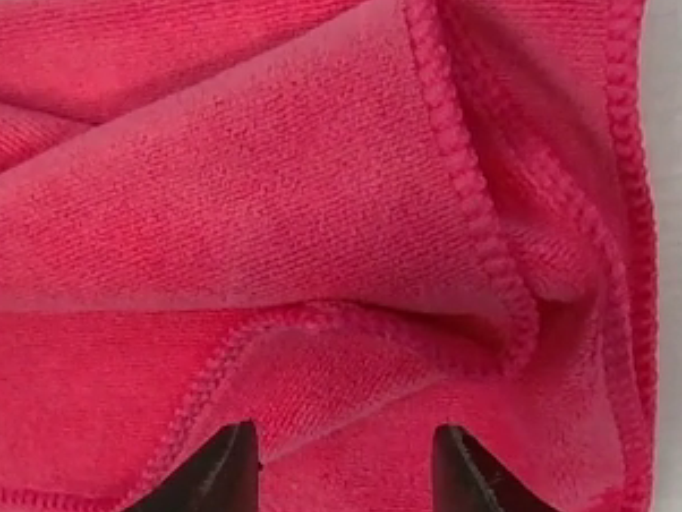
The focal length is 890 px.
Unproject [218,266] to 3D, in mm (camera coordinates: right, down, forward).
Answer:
(-23, 2, 168)

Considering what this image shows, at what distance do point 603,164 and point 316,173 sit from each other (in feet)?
0.183

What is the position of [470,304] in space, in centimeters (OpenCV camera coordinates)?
(2.4, 0.9, 16.3)

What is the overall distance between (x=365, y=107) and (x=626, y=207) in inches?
2.21

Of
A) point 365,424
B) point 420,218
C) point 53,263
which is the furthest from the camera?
point 365,424

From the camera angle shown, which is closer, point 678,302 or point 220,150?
point 220,150

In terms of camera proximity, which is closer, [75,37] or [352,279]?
[352,279]

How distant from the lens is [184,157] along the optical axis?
0.168 m

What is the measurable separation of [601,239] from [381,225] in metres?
0.039

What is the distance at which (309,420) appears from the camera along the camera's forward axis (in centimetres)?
19.0

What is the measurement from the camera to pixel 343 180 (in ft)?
0.520

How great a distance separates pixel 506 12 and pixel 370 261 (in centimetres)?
5.2

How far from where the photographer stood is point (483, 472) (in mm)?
115

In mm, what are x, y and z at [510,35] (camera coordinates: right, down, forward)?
(31, -40, 167)

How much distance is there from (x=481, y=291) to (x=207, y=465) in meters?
0.063

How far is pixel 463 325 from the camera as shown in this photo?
0.172 metres

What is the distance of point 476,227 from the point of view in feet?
0.510

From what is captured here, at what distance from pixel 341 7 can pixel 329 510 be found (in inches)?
4.49

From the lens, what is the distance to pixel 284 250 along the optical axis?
16.3cm

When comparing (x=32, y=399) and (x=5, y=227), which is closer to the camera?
(x=5, y=227)

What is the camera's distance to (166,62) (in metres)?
0.187

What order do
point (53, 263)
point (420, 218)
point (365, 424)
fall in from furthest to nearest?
point (365, 424) → point (53, 263) → point (420, 218)

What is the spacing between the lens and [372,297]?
0.168 metres
